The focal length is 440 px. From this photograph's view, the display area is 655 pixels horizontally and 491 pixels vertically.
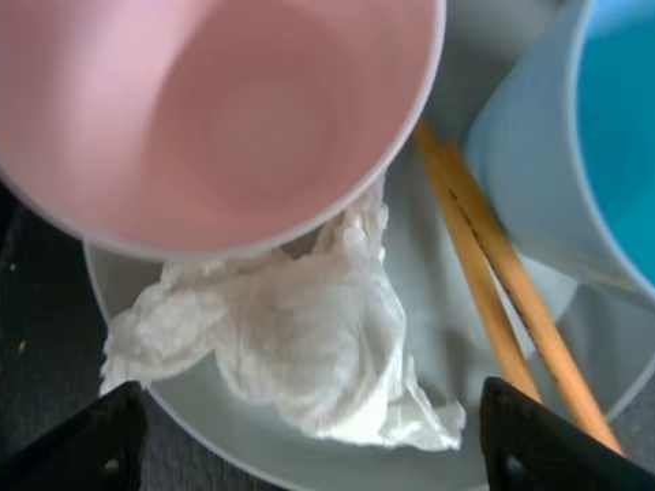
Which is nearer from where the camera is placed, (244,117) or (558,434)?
(558,434)

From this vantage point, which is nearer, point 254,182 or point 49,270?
point 254,182

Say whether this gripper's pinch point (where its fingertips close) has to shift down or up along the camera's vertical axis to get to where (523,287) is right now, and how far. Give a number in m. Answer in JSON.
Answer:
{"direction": "up", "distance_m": 0.023}

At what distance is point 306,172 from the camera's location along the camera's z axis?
0.139 meters

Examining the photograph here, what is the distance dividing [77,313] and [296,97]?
0.111 meters

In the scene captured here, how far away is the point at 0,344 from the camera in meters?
0.161

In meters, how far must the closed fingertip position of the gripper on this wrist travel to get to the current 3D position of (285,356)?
0.029

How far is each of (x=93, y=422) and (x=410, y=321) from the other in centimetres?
10.6

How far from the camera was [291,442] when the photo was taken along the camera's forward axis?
0.482 feet

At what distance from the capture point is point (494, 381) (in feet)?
0.297

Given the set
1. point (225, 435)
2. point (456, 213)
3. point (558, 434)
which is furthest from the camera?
point (225, 435)

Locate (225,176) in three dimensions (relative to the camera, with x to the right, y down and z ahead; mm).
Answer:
(-32, -21, 138)

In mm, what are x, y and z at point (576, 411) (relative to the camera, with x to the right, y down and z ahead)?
(70, 47, 125)

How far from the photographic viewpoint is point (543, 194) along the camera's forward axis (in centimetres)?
8.2

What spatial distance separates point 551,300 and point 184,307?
0.395ft

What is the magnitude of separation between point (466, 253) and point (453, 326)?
0.129ft

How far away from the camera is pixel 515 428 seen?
0.262ft

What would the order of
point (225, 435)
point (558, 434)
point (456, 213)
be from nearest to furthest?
point (558, 434)
point (456, 213)
point (225, 435)

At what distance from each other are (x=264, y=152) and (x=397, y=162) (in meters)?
0.046

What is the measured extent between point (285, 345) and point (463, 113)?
9.6 centimetres

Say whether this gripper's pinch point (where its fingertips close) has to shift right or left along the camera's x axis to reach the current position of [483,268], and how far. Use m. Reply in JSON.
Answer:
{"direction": "right", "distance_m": 0.047}

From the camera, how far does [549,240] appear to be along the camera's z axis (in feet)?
0.299

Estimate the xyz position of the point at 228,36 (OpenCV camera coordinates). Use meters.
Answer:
(-0.031, -0.066, 0.139)

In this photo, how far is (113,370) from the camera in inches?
5.01

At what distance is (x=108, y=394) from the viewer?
0.272 feet

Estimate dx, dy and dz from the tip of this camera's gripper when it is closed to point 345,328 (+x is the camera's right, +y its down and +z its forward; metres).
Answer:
(0.008, -0.011, 0.028)

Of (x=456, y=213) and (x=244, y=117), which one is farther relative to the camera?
(x=244, y=117)
